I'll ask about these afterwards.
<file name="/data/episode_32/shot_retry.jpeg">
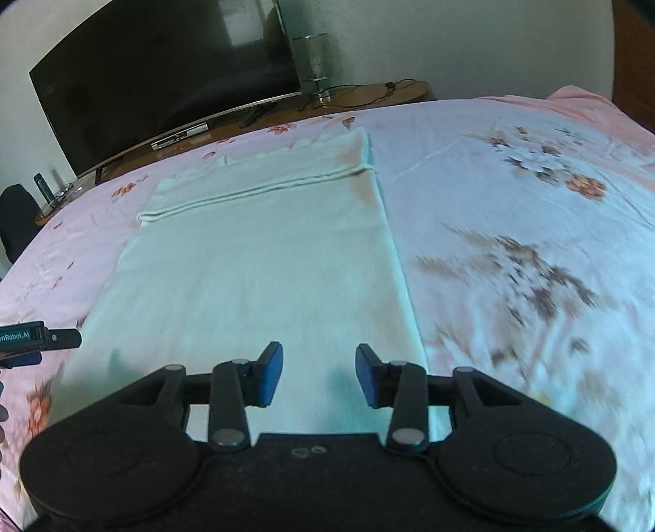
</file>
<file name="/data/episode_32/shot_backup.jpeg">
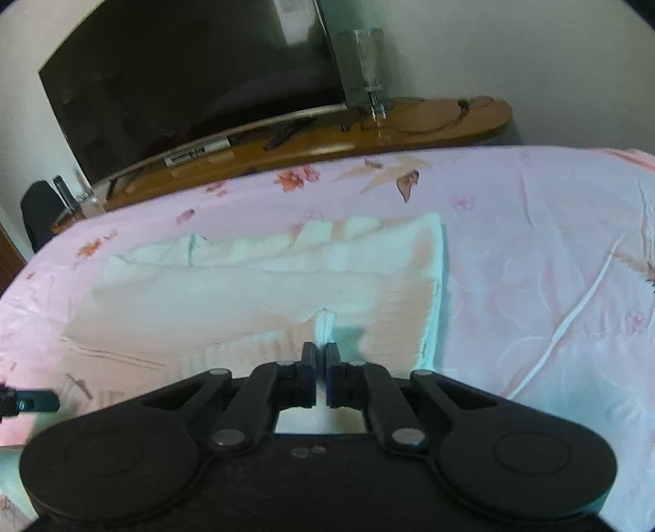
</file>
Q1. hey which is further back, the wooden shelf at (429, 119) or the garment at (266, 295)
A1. wooden shelf

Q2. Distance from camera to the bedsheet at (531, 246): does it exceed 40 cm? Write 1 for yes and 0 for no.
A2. 0

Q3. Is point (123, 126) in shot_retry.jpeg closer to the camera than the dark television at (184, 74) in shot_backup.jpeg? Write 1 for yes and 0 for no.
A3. 0

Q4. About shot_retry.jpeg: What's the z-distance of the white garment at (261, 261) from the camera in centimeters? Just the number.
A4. 31.1

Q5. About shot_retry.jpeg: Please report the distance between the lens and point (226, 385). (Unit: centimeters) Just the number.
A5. 8.1

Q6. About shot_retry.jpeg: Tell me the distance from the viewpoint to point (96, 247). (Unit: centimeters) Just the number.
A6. 44.0

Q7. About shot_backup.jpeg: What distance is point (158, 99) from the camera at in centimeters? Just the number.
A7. 78.4

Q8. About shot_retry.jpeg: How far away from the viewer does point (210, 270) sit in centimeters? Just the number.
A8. 32.0

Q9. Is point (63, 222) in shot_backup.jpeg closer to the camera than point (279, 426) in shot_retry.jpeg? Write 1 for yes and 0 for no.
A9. 0

